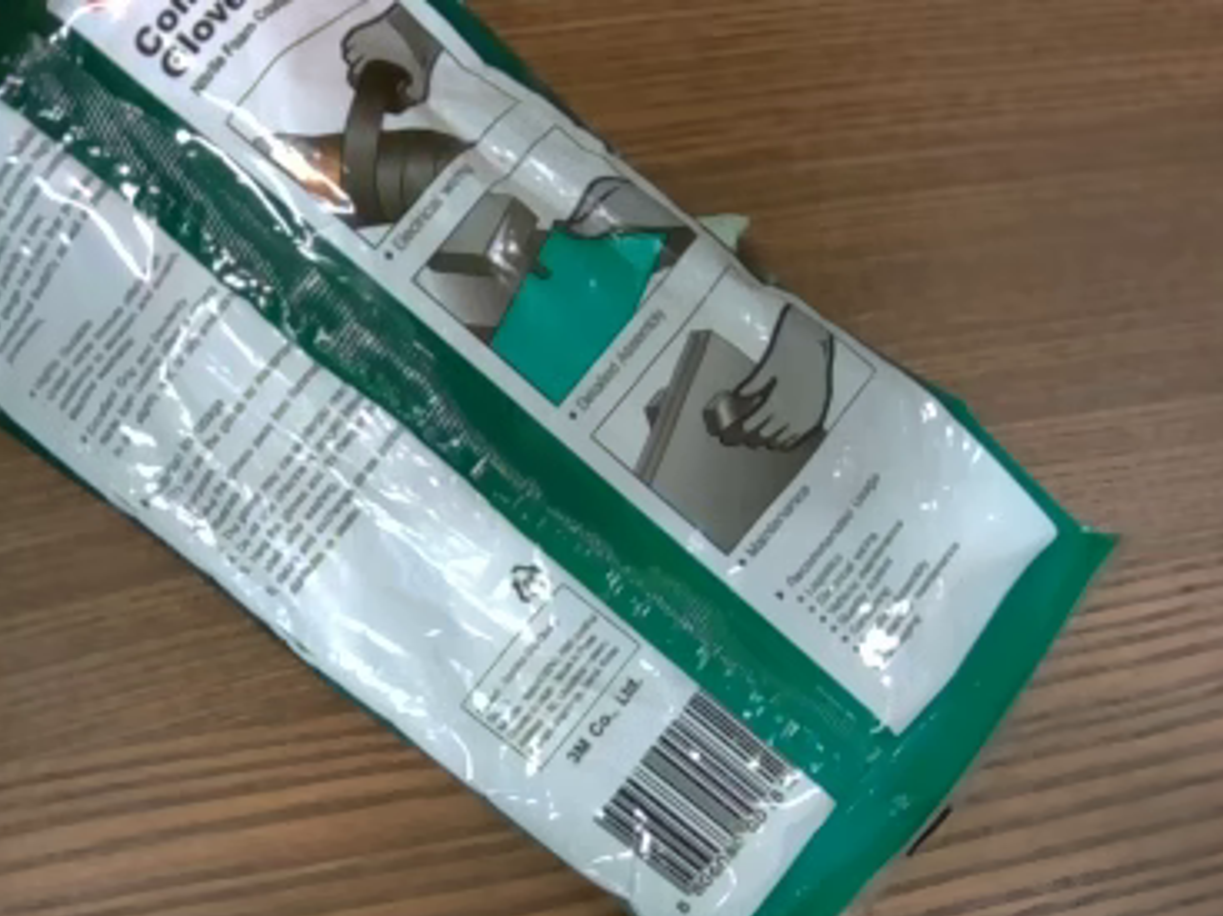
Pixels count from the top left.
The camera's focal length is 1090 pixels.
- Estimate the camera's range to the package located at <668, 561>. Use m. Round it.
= 0.22
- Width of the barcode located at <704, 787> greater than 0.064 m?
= No
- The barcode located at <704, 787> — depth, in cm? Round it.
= 23
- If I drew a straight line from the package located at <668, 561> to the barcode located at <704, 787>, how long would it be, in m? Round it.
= 0.05
